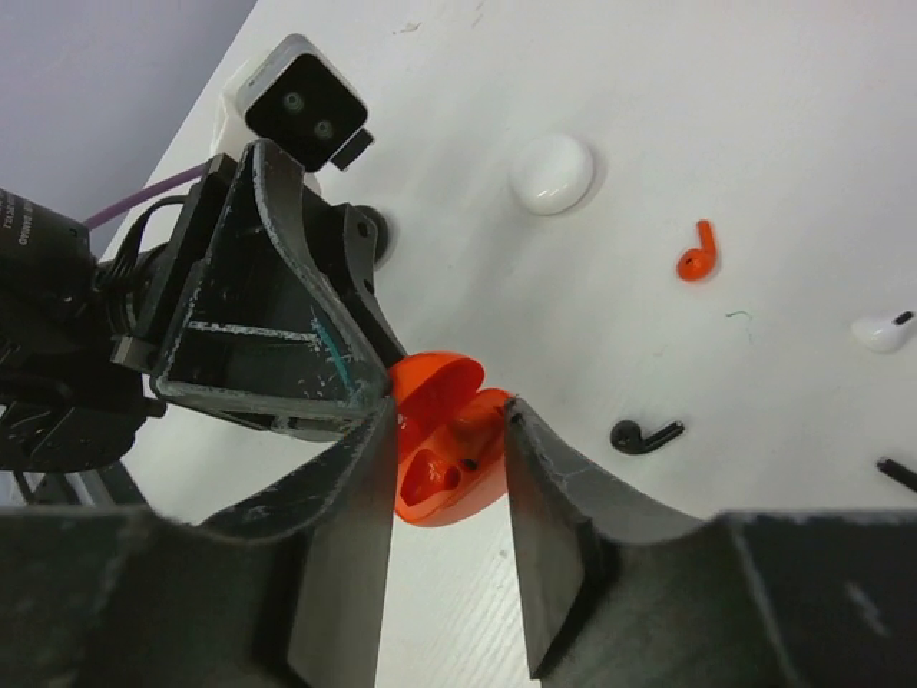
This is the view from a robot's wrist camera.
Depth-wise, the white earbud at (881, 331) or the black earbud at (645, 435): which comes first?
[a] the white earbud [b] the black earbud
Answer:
[a]
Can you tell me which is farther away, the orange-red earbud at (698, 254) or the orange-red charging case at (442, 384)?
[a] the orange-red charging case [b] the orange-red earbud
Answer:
[b]
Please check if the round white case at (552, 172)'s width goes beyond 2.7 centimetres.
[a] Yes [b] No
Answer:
[a]
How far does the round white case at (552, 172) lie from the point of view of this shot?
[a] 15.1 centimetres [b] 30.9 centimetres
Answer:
[b]
